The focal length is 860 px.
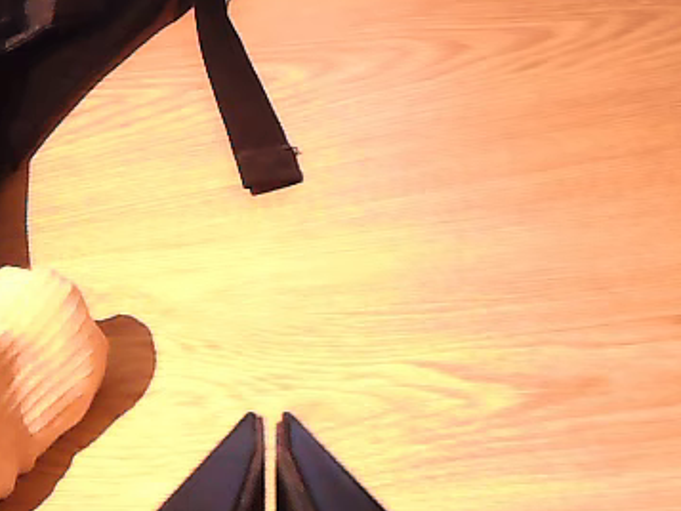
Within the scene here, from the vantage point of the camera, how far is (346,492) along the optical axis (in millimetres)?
103

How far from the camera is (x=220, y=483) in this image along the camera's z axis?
104 mm

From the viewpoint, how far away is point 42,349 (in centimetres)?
27.7

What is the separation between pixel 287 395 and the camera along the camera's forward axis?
0.30 metres

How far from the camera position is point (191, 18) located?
0.45 m

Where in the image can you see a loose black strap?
(231,63)

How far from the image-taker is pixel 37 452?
284 mm

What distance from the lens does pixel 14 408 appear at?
27.2 cm
